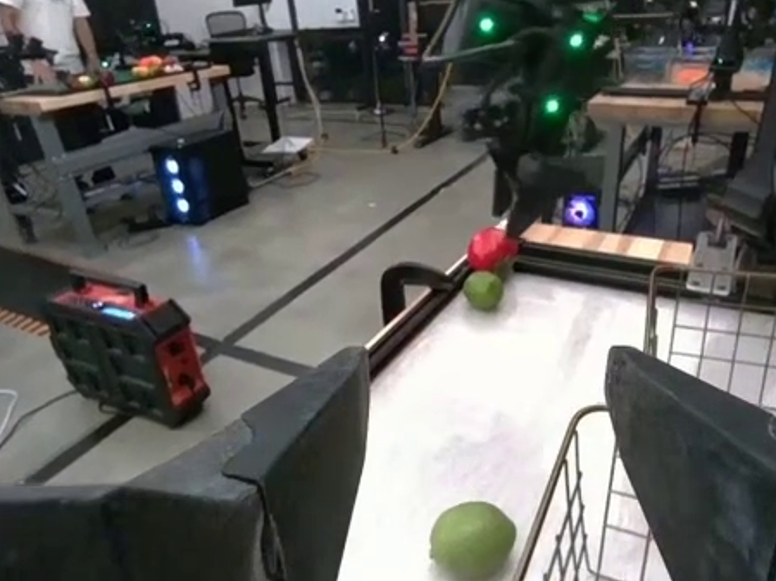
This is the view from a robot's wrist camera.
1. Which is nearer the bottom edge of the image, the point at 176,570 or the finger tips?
the point at 176,570
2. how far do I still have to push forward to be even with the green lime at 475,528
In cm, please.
20.4 cm
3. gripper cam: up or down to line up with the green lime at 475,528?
down
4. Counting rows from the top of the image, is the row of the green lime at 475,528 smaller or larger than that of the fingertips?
larger
